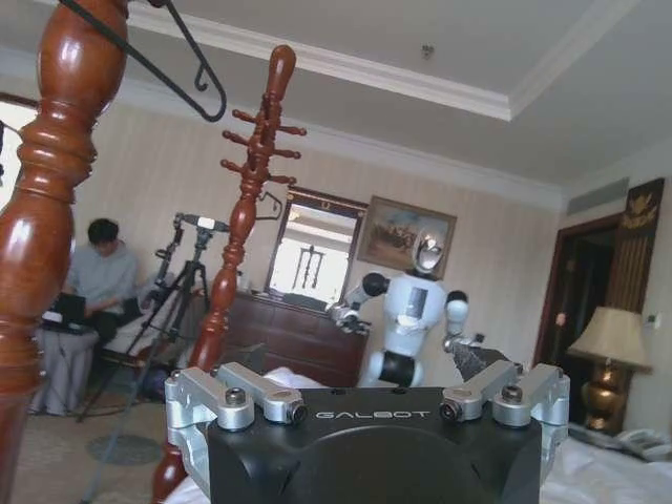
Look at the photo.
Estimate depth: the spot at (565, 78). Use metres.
2.31
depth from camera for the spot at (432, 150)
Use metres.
3.75
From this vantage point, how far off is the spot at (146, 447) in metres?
2.17
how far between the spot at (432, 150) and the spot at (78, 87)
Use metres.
3.58
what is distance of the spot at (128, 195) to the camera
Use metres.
3.74
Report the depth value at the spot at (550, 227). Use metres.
3.85
